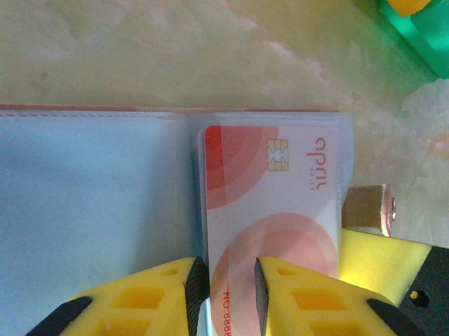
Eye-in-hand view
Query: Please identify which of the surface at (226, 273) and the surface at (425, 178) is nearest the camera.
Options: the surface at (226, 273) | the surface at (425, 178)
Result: the surface at (226, 273)
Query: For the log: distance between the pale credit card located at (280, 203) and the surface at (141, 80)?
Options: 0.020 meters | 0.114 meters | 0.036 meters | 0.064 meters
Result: 0.064 meters
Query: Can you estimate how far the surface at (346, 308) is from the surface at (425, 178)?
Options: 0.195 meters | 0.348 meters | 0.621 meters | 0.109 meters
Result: 0.195 meters
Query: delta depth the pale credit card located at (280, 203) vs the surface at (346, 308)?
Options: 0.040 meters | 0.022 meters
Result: 0.040 meters
